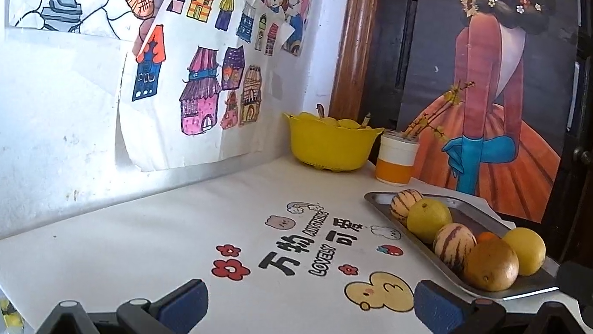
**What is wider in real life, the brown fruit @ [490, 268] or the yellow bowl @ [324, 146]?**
the yellow bowl

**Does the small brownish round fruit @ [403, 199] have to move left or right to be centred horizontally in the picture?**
left

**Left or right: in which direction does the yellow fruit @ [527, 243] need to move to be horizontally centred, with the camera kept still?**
left

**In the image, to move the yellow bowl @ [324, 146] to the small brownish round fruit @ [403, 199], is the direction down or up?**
down

